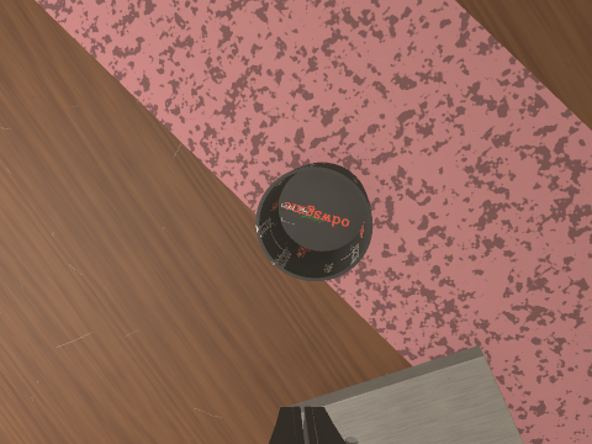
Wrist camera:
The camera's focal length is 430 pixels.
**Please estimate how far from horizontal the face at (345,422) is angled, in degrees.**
0°

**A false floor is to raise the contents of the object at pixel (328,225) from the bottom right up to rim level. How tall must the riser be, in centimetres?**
6.9 centimeters

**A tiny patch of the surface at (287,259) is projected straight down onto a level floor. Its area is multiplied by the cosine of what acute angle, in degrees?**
89°

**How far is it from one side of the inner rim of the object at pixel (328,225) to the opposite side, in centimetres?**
7.7 centimeters

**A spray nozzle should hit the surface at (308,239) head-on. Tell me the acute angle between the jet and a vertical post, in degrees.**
1°

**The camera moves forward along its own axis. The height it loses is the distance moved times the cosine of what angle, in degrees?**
14°

